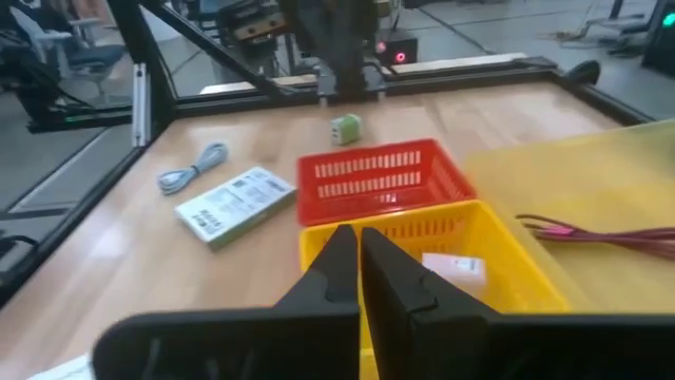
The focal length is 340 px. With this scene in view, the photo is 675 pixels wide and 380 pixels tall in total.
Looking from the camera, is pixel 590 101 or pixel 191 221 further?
pixel 590 101

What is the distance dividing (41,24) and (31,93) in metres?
2.615

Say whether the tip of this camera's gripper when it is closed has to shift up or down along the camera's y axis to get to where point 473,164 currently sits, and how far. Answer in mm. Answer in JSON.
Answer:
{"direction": "up", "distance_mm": 44}

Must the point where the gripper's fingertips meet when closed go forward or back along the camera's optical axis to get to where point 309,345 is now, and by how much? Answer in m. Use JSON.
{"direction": "back", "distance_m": 0.072}

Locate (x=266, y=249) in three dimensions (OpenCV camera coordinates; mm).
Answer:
(-70, 59, 345)

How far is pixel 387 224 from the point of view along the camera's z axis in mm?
285

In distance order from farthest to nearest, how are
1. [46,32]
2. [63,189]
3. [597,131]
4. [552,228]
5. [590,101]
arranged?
[46,32] > [63,189] > [590,101] > [597,131] > [552,228]

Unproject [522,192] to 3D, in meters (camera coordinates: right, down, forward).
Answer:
(0.193, 0.002, 0.354)

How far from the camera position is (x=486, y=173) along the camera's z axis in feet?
1.104

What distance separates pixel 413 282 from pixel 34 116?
0.852 metres

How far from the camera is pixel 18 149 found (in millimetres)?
2431

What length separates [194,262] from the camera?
1.118 feet

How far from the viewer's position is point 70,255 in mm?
366

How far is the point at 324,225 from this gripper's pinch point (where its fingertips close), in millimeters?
178

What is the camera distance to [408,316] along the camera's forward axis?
0.212 ft

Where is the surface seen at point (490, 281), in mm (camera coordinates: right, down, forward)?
(123, 72, 272)

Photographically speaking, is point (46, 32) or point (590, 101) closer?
point (590, 101)

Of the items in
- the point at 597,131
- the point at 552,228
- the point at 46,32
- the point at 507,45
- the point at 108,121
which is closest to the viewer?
the point at 552,228

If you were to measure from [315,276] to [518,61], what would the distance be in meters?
0.762

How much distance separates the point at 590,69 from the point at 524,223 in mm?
417

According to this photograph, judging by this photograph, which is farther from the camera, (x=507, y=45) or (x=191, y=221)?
(x=507, y=45)

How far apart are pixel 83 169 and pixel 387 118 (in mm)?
2330

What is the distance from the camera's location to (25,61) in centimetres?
60.5

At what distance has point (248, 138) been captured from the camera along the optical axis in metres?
0.563

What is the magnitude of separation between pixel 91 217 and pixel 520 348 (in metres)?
0.503

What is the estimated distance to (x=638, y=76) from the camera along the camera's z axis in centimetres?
274.1

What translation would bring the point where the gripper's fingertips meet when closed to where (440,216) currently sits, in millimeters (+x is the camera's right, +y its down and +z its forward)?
(77, 4, 178)
